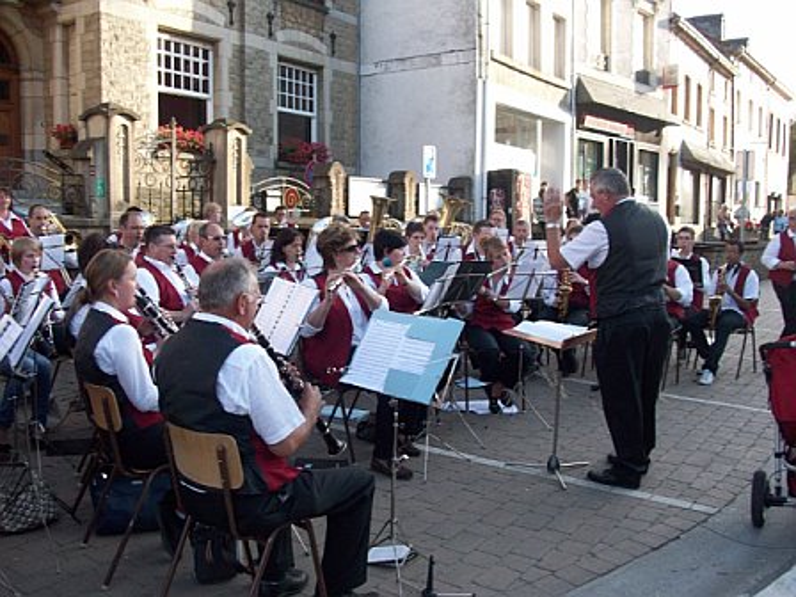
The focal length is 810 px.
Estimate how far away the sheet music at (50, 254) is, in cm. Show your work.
Edges: (52, 234), (52, 270)
Real span: about 35.6 cm
Span in the image = 270 - 234 = 36 px
Distance from the camera = focal length * real span / span in the image = 810 * 35.6 / 36 = 801.0 cm
